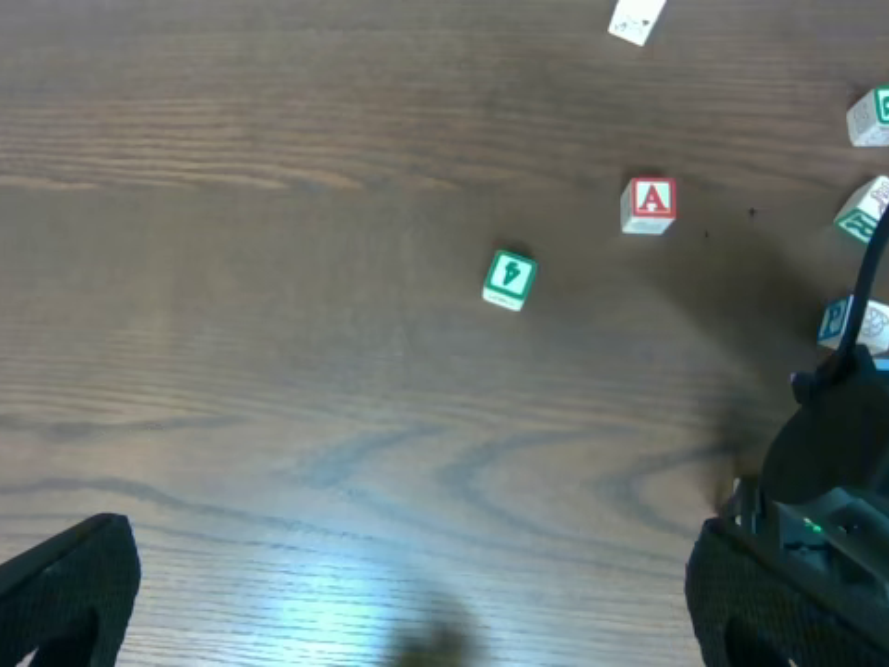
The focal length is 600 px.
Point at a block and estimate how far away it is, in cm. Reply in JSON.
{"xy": [515, 269], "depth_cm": 41.3}
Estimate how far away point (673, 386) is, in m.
0.418
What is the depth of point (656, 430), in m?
0.413
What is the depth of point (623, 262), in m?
0.439
